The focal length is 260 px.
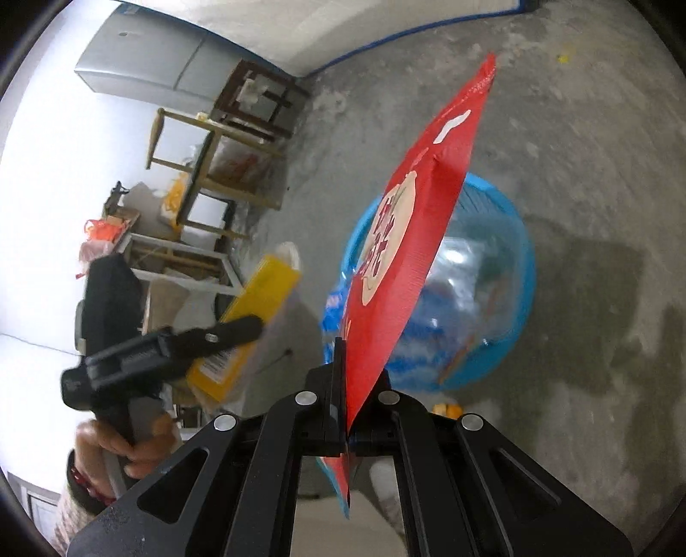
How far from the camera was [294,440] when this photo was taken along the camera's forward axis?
6.4 centimetres

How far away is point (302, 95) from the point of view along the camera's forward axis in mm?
1284

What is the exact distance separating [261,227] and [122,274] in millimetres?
1183

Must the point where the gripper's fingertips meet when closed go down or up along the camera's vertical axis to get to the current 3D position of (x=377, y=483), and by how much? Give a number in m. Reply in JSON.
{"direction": "down", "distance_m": 0.384}

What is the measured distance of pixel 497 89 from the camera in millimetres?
450

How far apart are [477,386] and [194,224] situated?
4.539 feet

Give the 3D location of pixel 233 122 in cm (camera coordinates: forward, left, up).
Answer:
(111.0, 60.7, 84.5)

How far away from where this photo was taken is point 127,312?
14.9cm

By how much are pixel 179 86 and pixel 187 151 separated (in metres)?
0.785

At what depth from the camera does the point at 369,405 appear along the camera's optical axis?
0.086 m

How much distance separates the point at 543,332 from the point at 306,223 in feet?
2.741

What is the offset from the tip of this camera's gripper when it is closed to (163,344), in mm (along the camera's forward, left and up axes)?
(14, 127, -6)

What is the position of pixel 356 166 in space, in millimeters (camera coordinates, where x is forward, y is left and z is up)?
(800, -26, 378)

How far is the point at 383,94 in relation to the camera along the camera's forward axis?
30.01 inches

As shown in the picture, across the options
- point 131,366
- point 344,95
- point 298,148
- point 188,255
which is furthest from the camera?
point 188,255

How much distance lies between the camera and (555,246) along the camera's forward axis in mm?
357

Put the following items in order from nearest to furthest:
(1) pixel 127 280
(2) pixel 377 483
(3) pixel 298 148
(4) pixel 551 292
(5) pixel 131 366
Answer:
(5) pixel 131 366
(1) pixel 127 280
(4) pixel 551 292
(2) pixel 377 483
(3) pixel 298 148

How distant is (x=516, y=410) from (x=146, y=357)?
20.90 inches

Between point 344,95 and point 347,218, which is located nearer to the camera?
point 347,218

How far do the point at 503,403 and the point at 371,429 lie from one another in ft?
1.487

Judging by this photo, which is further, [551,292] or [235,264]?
[235,264]

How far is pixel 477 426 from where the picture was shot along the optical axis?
65mm

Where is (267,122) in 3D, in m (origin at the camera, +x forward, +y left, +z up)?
(1.151, 0.427, 0.841)

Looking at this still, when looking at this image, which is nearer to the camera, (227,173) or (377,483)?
(377,483)

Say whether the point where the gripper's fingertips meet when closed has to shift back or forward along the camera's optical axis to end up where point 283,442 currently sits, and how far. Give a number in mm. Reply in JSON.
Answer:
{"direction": "back", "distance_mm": 68}

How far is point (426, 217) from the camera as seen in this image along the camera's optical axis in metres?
0.079

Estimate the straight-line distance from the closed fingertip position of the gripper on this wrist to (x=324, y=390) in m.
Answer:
0.038
